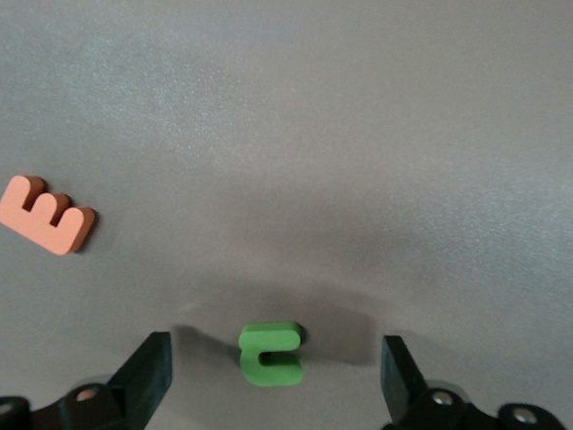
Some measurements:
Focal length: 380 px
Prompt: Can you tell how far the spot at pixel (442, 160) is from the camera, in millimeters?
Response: 146 mm

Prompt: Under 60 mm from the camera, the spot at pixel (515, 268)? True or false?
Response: False

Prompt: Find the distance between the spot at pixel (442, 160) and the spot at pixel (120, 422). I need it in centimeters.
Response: 13.4 cm

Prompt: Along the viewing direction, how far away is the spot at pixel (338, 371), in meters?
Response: 0.160 m

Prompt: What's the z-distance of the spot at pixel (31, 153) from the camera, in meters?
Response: 0.153 m

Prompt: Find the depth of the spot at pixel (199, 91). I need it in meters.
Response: 0.147 m

